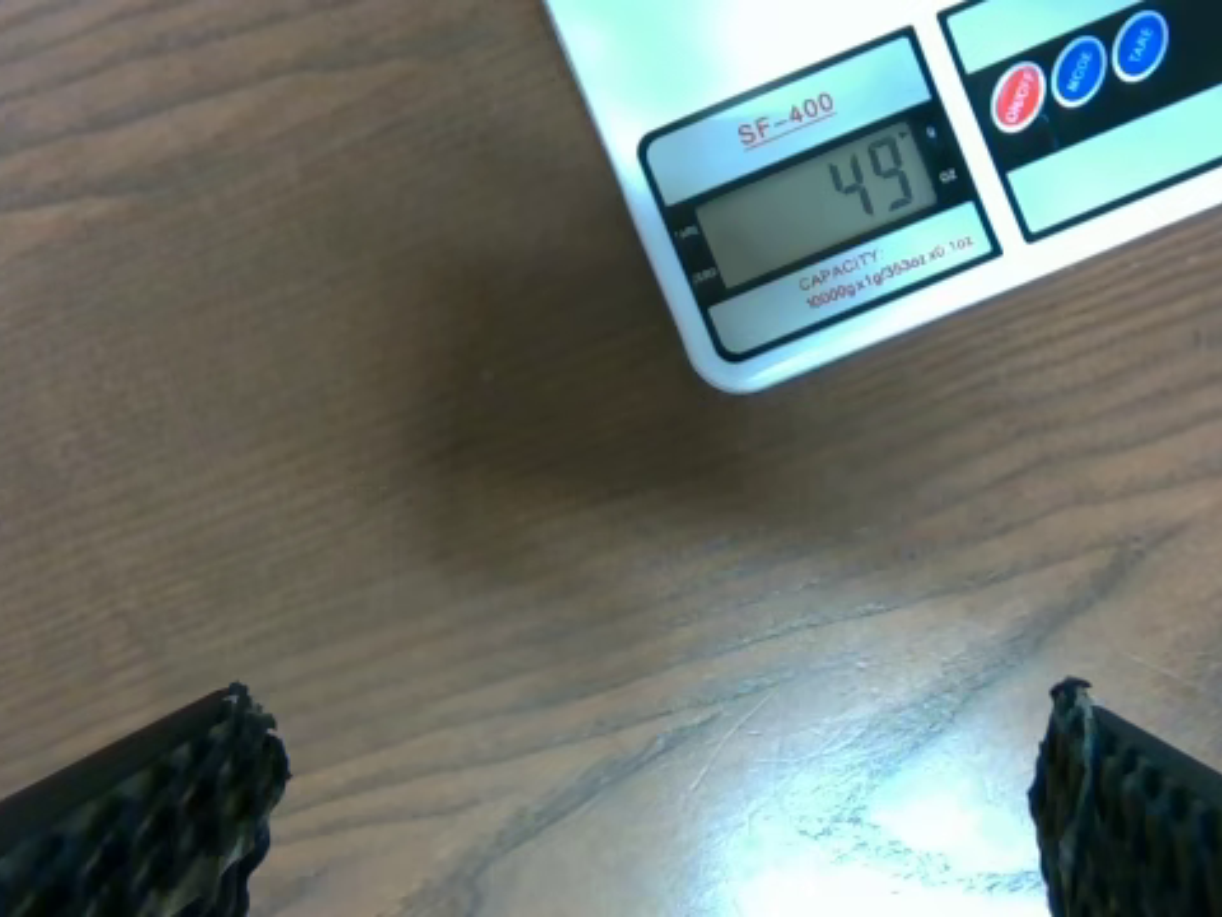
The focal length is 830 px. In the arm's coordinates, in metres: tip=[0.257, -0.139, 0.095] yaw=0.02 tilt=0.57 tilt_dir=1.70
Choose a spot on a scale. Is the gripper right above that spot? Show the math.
Scale: pixel (887, 154)
Going straight down, the gripper lands at: (683, 647)
Error right in the image ~ 0.045 m
Error up in the image ~ 0.111 m
Image right, in the arm's axes = (cos(yaw), sin(yaw)) = (cos(0.02), sin(0.02)) = (1.000, 0.020)
Image up, in the arm's axes = (-sin(yaw), cos(yaw)) = (-0.020, 1.000)
Move = error right * image right + error up * image up = 0.045 * (1.000, 0.020) + 0.111 * (-0.020, 1.000) = (0.043, 0.112) m
New position = tip + move = (0.257, -0.139) + (0.043, 0.112) = (0.300, -0.027) m
Length of the move = sqrt(0.043**2 + 0.112**2) = 0.120 m
Lined up (within 0.02 m)? 0.120 >= 0.02, so no
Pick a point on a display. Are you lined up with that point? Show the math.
Display: pixel (846, 192)
Going straight down, the gripper lands at: (683, 647)
Error right in the image ~ 0.037 m
Error up in the image ~ 0.103 m
Image right, in the arm's axes = (cos(yaw), sin(yaw)) = (cos(0.02), sin(0.02)) = (1.000, 0.020)
Image up, in the arm's axes = (-sin(yaw), cos(yaw)) = (-0.020, 1.000)
Move = error right * image right + error up * image up = 0.037 * (1.000, 0.020) + 0.103 * (-0.020, 1.000) = (0.035, 0.104) m
New position = tip + move = (0.257, -0.139) + (0.035, 0.104) = (0.292, -0.035) m
Length of the move = sqrt(0.035**2 + 0.104**2) = 0.110 m
Lined up (within 0.02 m)? 0.110 >= 0.02, so no
